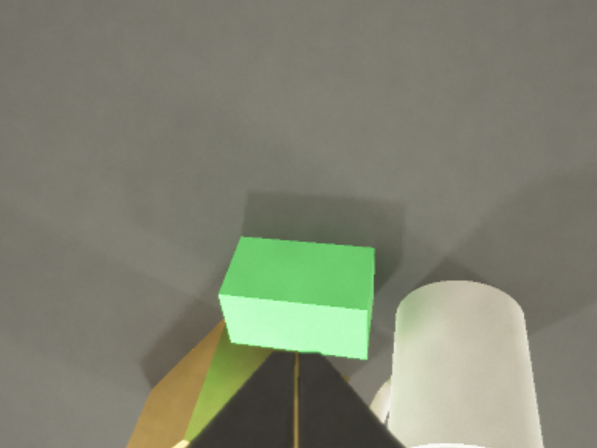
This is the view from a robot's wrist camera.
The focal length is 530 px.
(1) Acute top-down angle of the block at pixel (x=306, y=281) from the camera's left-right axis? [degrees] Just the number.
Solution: 4
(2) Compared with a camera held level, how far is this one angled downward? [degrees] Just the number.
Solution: 45
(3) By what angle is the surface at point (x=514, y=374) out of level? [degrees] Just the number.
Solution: 90
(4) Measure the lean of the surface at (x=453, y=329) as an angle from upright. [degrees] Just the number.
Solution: 0
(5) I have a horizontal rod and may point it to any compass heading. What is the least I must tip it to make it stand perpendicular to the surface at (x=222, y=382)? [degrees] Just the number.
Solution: 0
